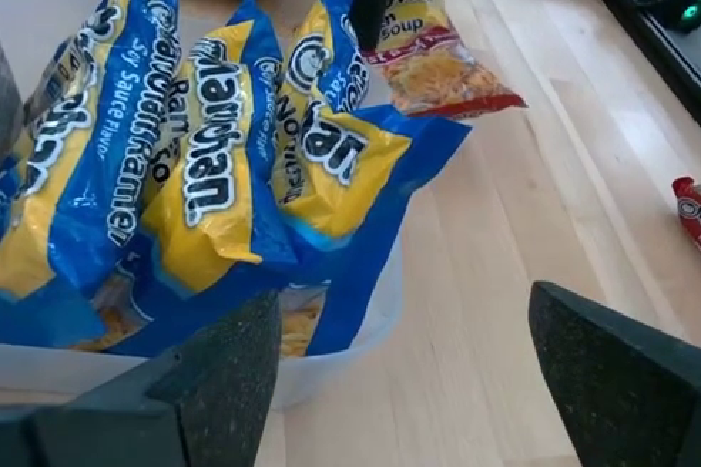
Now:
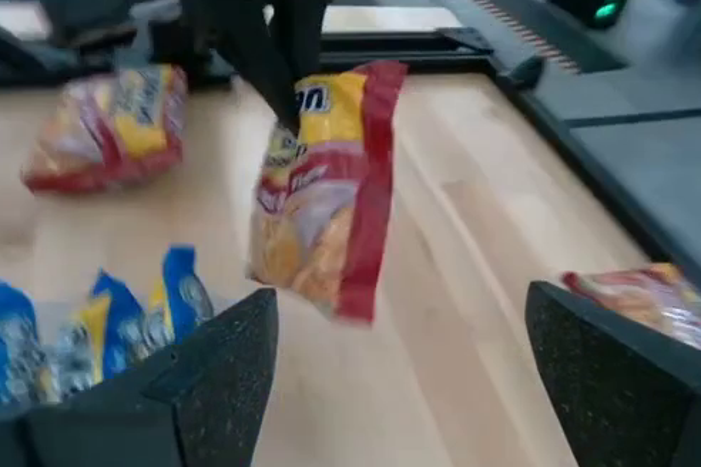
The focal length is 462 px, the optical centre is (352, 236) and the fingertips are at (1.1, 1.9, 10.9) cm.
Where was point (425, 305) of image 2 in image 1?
[528, 178]
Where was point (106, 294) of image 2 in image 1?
[247, 22]
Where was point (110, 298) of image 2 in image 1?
[251, 27]
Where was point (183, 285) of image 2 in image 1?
[343, 19]
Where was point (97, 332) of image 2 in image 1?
[235, 55]
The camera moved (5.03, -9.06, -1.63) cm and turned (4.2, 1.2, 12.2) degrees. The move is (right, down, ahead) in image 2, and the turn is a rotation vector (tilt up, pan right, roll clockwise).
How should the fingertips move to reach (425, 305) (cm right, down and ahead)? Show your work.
Same point in image 1: (528, 178)
Lens distortion: small
Corrected for the turn = (528, 178) rotated by (-4.2, -1.2, -12.2) degrees = (503, 178)
Shift in y = 178 - 305 = -127 px
Pixels from centre = 178 - 236 = -58 px
Depth = (focal length × move down - pixels from centre × move ahead) / shift = (462 × (-9.06) - (-58) × (-1.63)) / (-127) = (-4185.72 - 94.54) / (-127) = -4280.26 / (-127) = 33.7 cm
Right of the camera = (x - centre x) × depth / focal length = (425 - 352) × 33.7 / 462 = 5.3 cm
Down from the camera = (y - centre y) × depth / focal length = (305 - 236) × 33.7 / 462 = 5.0 cm
Offset = (right, down, depth) - fingertips = (5.3, 5.0, 33.7) - (1.1, 1.9, 10.9) = (4.2, 3.1, 22.8) cm
Would the fingertips close on that exact spot? no
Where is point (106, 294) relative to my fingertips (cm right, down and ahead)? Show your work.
Same point in image 1: (247, 22)
Lens distortion: small
Corrected for the turn = (247, 22) rotated by (-4.2, -1.2, -12.2) degrees = (202, 88)
Shift in y = 88 - 294 = -206 px
Pixels from centre = 88 - 236 = -148 px
Depth = (focal length × move down - pixels from centre × move ahead) / shift = (462 × (-9.06) - (-148) × (-1.63)) / (-206) = (-4185.72 - 241.24) / (-206) = -4426.96 / (-206) = 21.5 cm
Right of the camera ≈ -11.6 cm
Down from the camera ≈ 2.7 cm
Offset = (right, down, depth) - fingertips = (-11.6, 2.7, 21.5) - (1.1, 1.9, 10.9) = (-12.7, 0.8, 10.6) cm
Would the fingertips close on that exact spot? no
